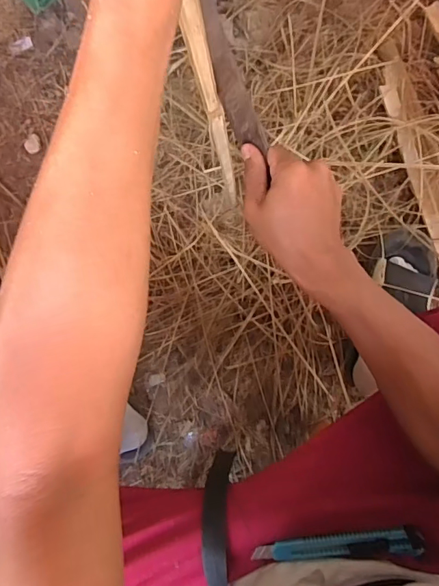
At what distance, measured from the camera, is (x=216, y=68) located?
1.398 feet

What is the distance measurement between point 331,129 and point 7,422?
0.700 m

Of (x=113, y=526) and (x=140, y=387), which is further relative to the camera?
(x=140, y=387)

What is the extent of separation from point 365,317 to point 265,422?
490mm

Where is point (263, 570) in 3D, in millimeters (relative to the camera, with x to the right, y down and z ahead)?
(43, 271, 460)

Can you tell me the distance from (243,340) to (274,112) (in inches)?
15.48

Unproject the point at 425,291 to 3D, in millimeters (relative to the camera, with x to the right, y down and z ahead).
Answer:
(332, -2, 757)

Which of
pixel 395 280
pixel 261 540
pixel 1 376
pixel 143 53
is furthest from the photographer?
pixel 395 280

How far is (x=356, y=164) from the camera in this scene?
0.741 metres

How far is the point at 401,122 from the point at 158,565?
0.722 meters

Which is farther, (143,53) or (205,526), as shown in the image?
(205,526)

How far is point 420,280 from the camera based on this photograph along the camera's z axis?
0.762m

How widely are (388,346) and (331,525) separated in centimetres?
18.7

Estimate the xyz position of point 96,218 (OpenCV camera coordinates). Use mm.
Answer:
(-58, -35, 219)

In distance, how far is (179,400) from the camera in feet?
2.784

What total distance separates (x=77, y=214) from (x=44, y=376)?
79 millimetres

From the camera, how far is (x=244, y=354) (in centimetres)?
81.9

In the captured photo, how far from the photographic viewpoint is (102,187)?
0.217 meters

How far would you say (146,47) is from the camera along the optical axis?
205 millimetres

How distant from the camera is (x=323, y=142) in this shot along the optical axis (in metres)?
0.777

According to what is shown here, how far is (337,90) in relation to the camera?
776 millimetres

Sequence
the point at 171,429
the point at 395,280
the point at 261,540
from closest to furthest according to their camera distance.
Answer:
the point at 261,540
the point at 395,280
the point at 171,429

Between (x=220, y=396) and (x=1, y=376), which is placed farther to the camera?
(x=220, y=396)
